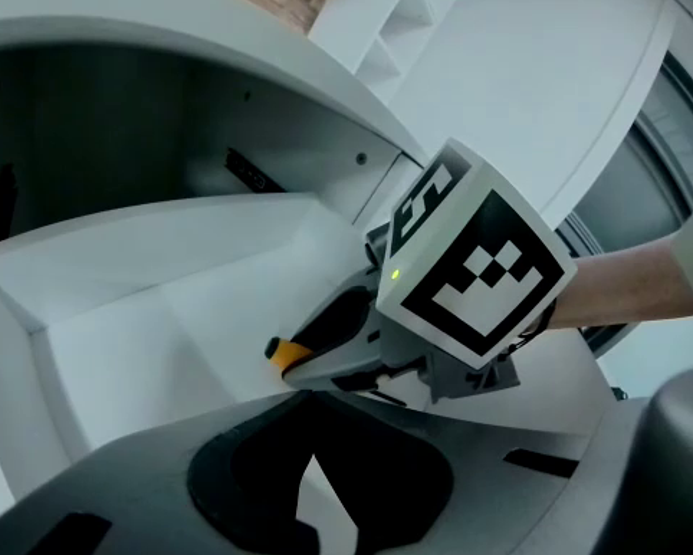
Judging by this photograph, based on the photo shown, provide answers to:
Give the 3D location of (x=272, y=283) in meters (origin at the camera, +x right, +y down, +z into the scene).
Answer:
(-0.084, 0.007, 0.239)

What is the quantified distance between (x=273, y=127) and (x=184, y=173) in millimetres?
327

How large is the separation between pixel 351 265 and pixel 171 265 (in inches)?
8.24

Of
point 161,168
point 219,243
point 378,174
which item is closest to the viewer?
point 219,243

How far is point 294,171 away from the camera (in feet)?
1.005

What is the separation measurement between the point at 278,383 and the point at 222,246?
0.142 metres

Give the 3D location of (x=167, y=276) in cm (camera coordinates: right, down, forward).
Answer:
(-15.9, -0.2, 15.5)

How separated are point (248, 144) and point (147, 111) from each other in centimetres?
27.5

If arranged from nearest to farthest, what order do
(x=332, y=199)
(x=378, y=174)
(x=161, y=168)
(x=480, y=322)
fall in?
(x=480, y=322), (x=378, y=174), (x=332, y=199), (x=161, y=168)

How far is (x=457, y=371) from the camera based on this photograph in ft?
0.328

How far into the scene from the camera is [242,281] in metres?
0.214

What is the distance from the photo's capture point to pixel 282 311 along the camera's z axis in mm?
222

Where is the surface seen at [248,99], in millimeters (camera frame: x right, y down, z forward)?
(-156, -311, 290)

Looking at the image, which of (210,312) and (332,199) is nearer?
(210,312)

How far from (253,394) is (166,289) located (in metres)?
0.122

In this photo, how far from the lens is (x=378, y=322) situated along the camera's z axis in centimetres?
12.5

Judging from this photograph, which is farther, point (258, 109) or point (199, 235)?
point (258, 109)

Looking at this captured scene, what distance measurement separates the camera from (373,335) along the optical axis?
12.3 cm

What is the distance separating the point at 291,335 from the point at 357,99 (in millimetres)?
198

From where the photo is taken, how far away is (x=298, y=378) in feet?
0.474

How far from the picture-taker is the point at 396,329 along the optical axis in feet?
0.358

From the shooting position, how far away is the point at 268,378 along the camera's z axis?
0.163 metres

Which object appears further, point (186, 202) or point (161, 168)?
point (161, 168)
